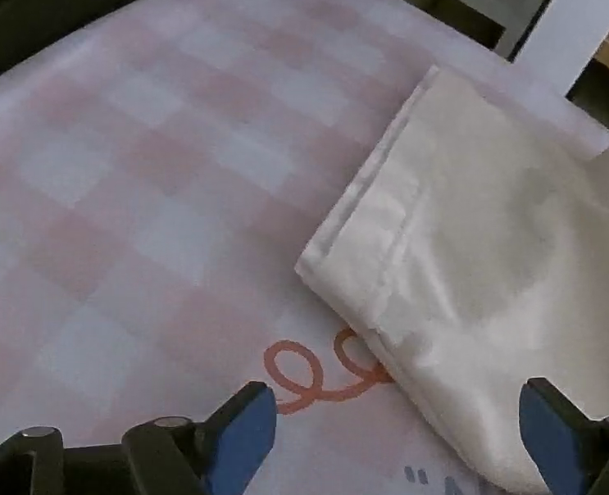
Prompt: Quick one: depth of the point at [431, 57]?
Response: approx. 32.5 cm

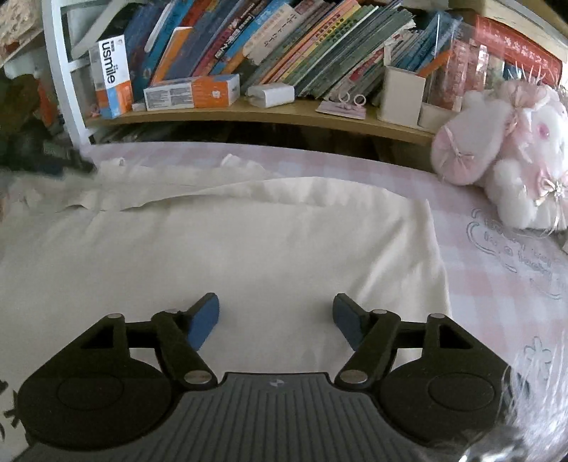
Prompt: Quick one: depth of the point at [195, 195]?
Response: approx. 23.5 cm

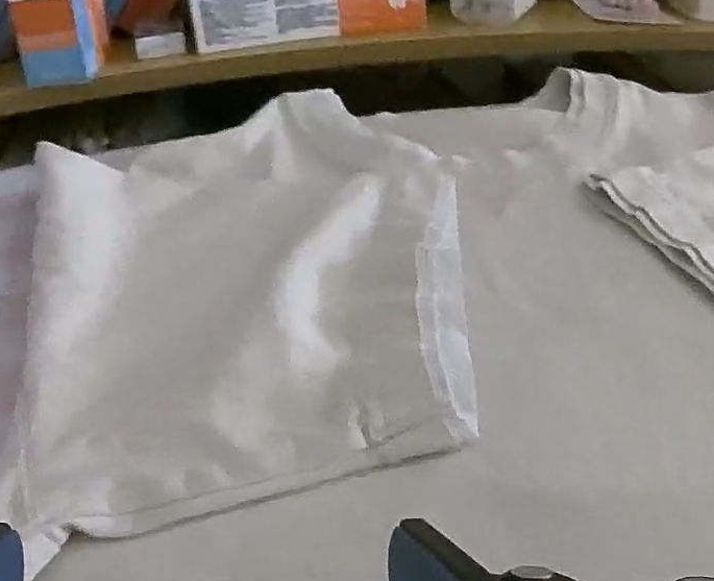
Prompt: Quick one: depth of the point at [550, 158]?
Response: approx. 39.1 cm

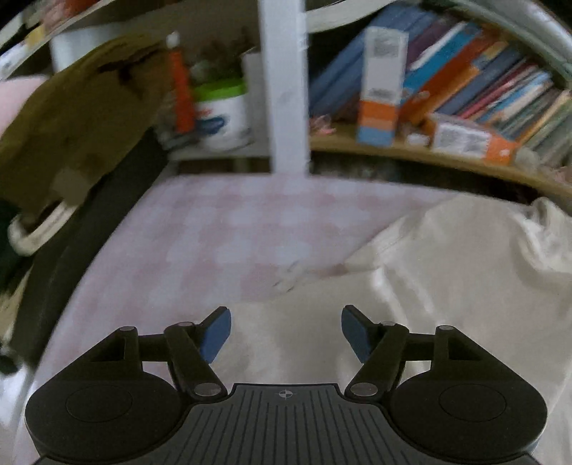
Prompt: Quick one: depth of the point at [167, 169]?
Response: approx. 35.8 cm

